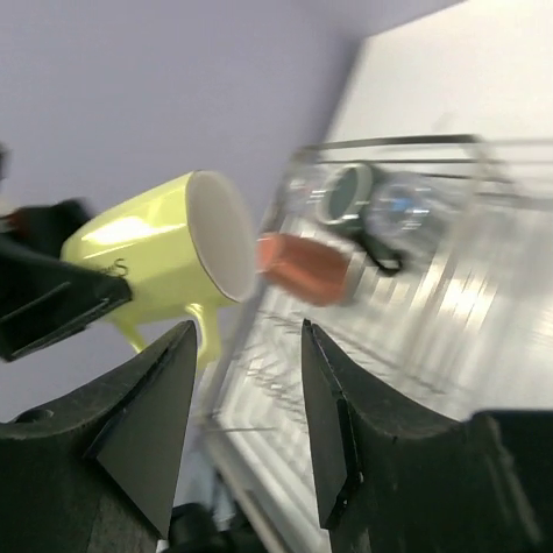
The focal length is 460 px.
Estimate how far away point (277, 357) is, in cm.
70.2
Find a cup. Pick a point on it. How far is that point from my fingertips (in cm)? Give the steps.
Where the fingertips would meet: pixel (246, 334), depth ≈ 14.9 cm
Cup: pixel (179, 241), depth ≈ 24.2 cm
Ahead = object depth - fingertip depth = 24.2 - 14.9 = 9.3 cm
Right of the fingertips ≈ -3.9 cm
Down from the fingertips ≈ -3.7 cm
Straight-line distance = √(ahead² + right² + down²) = √(9.3² + (-3.9)² + (-3.7)²) = 10.7 cm
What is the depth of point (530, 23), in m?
0.490
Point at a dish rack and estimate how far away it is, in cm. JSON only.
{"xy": [472, 331], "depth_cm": 43.7}
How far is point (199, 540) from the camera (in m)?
0.499
